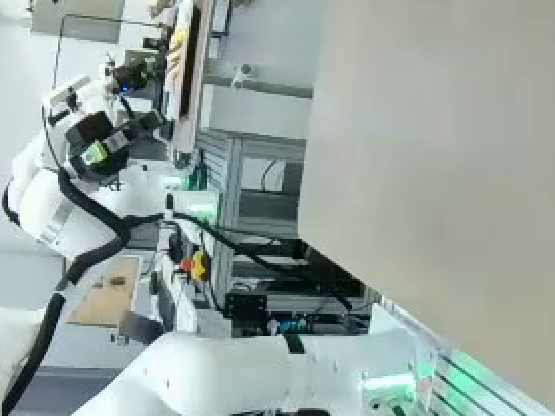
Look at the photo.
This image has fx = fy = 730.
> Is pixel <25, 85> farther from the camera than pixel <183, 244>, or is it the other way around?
pixel <25, 85>
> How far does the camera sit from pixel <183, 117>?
2.43 m
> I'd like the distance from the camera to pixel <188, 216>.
2.46 m
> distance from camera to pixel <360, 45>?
1.04 m
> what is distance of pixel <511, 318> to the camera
0.63 m
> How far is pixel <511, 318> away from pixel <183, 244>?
2.21 m
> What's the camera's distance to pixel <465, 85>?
0.74 m
